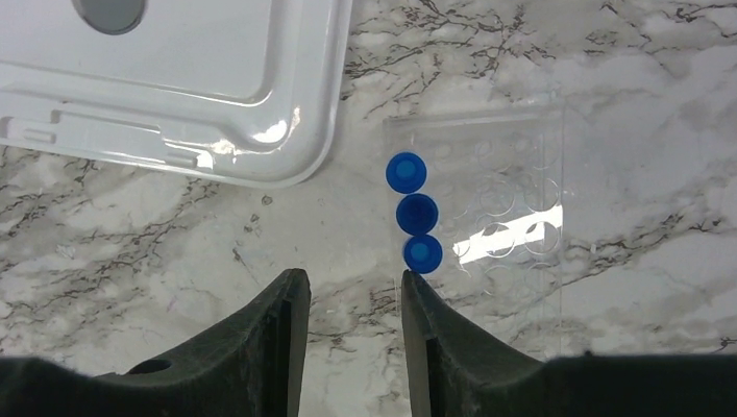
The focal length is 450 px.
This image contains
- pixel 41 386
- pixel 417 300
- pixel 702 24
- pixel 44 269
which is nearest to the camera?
pixel 41 386

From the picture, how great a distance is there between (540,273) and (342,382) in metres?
0.125

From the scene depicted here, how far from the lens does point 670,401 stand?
1.21 inches

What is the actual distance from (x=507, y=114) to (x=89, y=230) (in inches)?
9.06

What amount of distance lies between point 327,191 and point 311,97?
0.049 meters

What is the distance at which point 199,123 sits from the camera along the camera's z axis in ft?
0.711

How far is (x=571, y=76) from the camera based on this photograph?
213 mm

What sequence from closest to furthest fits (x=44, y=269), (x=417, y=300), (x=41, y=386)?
(x=41, y=386) → (x=417, y=300) → (x=44, y=269)

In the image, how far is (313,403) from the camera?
259 millimetres

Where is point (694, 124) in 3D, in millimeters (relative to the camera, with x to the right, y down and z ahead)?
(155, -40, 214)

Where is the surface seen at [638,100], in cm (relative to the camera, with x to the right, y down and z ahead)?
(12.8, -5.1, 21.3)

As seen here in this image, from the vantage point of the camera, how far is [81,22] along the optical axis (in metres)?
0.210

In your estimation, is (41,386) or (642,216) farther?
(642,216)

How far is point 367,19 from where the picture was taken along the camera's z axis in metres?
0.215

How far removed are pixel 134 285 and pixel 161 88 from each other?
112 millimetres

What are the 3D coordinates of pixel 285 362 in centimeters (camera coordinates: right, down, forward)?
(-2.0, 3.7, 10.7)

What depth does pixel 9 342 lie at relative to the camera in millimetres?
266

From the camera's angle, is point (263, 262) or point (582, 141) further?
point (263, 262)

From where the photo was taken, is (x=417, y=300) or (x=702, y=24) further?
(x=702, y=24)

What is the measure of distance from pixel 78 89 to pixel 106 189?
5.3cm

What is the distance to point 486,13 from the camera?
0.692ft

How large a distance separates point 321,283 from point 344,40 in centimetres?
12.3

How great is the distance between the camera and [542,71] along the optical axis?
21.4 cm
